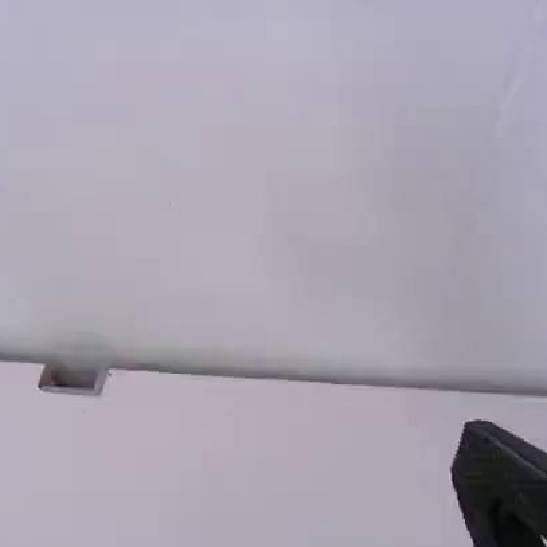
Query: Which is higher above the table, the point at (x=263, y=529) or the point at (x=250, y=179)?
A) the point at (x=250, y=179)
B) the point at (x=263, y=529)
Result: A)
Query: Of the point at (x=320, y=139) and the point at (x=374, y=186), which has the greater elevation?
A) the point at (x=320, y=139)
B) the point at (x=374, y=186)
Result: A)
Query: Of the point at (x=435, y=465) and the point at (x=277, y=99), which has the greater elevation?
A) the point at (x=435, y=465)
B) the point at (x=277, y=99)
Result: B)
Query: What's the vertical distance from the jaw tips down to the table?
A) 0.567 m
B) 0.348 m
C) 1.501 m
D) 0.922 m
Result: B)
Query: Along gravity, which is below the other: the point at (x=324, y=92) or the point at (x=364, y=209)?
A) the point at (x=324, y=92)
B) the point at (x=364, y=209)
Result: B)
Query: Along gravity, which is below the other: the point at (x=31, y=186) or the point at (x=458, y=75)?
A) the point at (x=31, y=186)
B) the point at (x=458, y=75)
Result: A)
